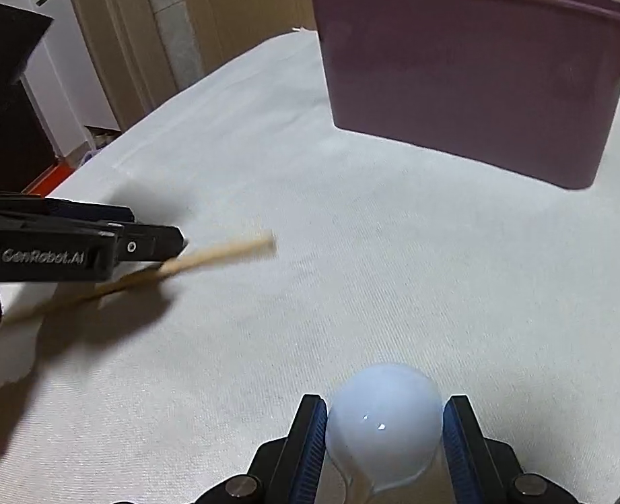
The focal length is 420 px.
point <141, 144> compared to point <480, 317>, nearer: point <480, 317>
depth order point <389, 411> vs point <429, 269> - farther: point <429, 269>
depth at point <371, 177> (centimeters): 23
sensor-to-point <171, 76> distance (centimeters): 61
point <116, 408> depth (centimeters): 16
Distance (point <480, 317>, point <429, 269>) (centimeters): 3
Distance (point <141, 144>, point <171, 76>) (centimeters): 34
